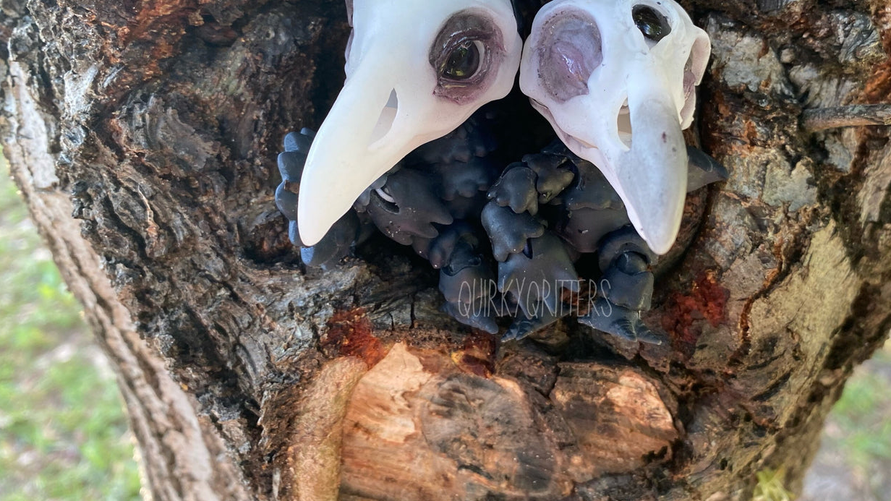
* **the purple-tinted eye socket at x=465, y=54 - width:** 18 millimeters
* **the curved beak at x=349, y=152 measured width:** 15 millimeters
* **true length of the curved beak at x=349, y=152:** 34 millimeters
* **range to the black clawed foot at x=618, y=323:** 195 millimeters
